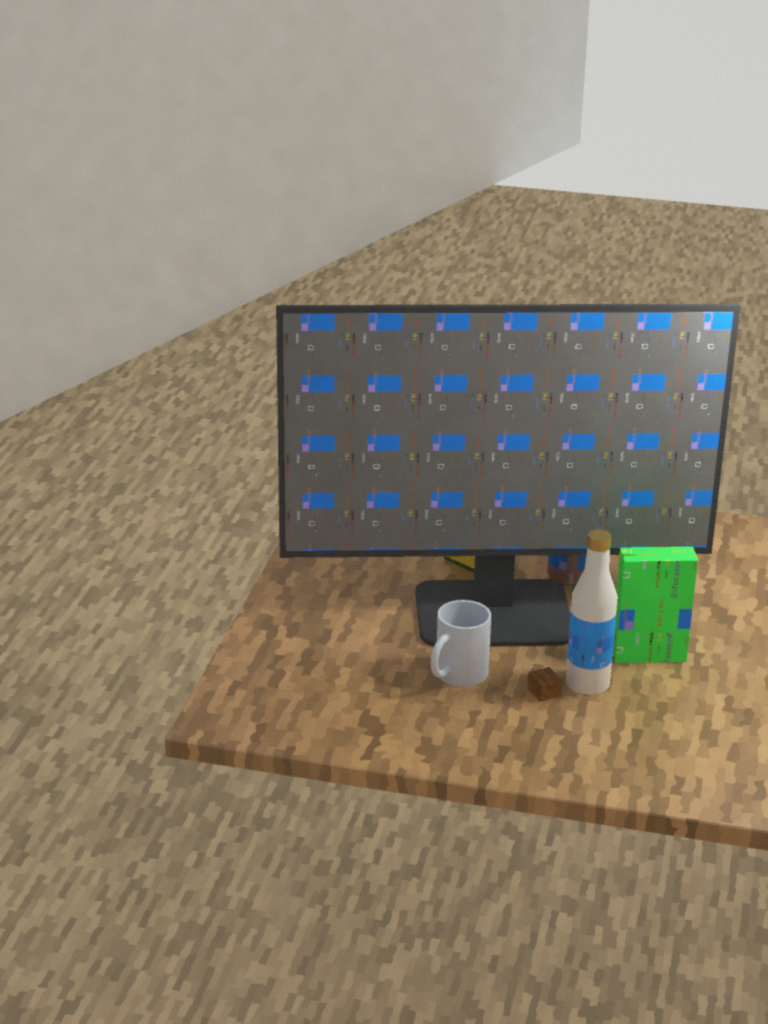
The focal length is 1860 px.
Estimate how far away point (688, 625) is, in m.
2.559
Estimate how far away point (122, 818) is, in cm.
371.9
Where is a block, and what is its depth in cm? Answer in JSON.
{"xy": [544, 684], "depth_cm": 248.8}
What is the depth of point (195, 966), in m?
3.352
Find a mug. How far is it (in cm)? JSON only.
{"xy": [462, 643], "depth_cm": 249.4}
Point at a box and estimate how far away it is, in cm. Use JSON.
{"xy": [654, 604], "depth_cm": 254.0}
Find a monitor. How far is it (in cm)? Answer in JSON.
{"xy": [500, 440], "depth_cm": 254.8}
